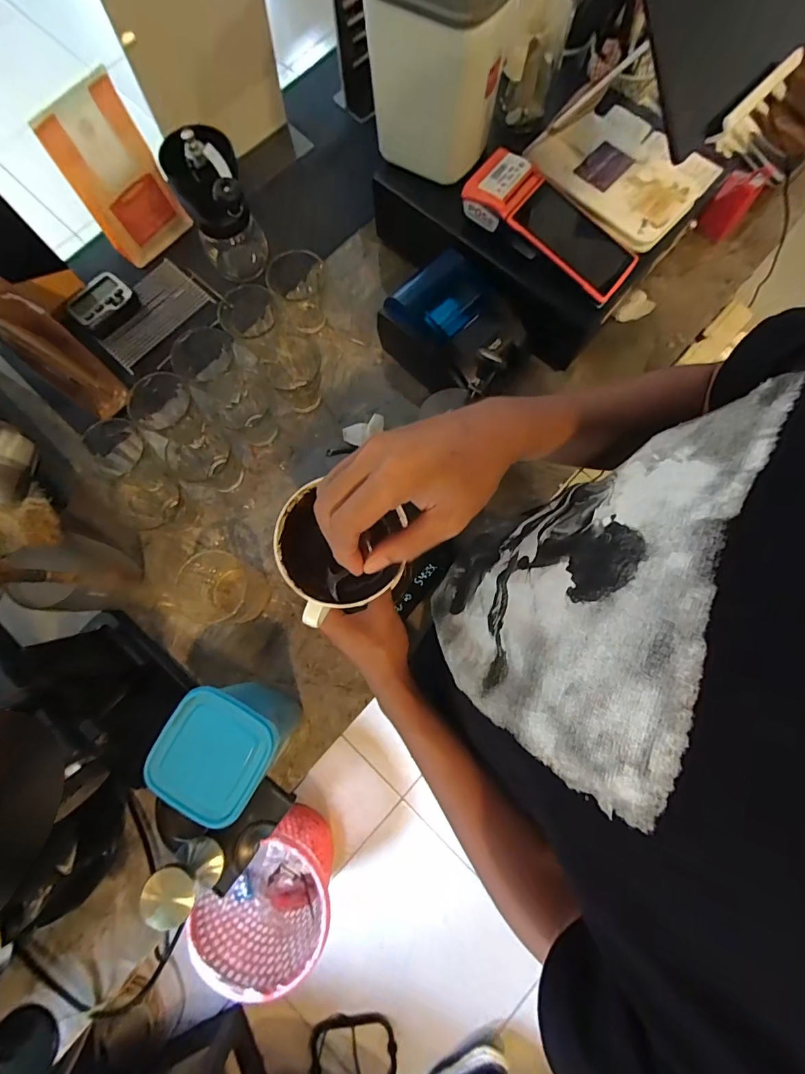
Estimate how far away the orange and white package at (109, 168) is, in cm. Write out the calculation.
Opposite edges: (65, 92), (167, 247)
Real size ≈ 25.1 cm
Size in pixels = √((167 − 65)² + (247 − 92)²) = 186 px
Focal length ≈ 440 px
Distance = focal length × real size ÷ size in pixels = 440 × 25.1 ÷ 186 = 59.4 cm
